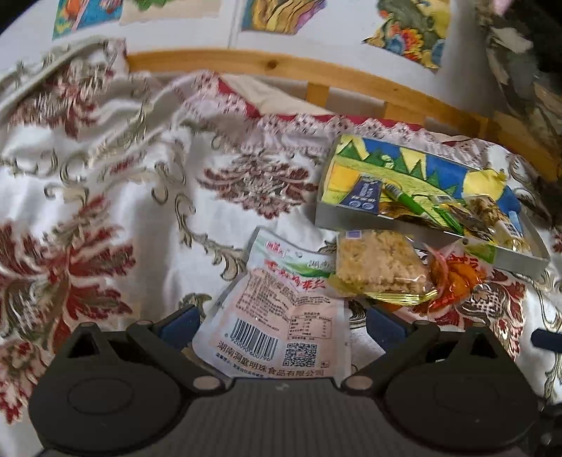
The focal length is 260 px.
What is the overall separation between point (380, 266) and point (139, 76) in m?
0.431

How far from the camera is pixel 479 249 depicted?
213mm

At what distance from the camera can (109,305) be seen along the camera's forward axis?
4.42 inches

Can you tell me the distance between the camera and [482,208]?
31.1 cm

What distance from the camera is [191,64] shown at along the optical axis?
1.363 feet

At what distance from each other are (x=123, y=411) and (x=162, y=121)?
1.316ft

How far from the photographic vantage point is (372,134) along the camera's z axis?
17.56 inches

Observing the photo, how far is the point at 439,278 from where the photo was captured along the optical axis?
0.577 feet

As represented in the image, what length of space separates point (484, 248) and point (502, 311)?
0.067 m

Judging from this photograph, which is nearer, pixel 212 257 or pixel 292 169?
pixel 212 257

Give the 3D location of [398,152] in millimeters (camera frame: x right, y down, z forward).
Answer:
(214, -171, 431)

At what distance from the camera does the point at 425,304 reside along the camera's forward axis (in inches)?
7.20

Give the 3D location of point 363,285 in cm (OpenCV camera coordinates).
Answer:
(5.9, 3.1, 18.6)

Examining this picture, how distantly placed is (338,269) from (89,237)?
0.622 feet

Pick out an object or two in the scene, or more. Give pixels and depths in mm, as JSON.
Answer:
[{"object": "tray", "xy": [415, 228], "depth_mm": 253}, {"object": "flat packet", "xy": [277, 312], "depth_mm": 180}, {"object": "crispy bar", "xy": [378, 265], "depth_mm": 198}]

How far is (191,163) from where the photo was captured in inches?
12.99

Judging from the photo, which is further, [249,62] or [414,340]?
[249,62]

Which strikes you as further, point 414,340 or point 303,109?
point 303,109
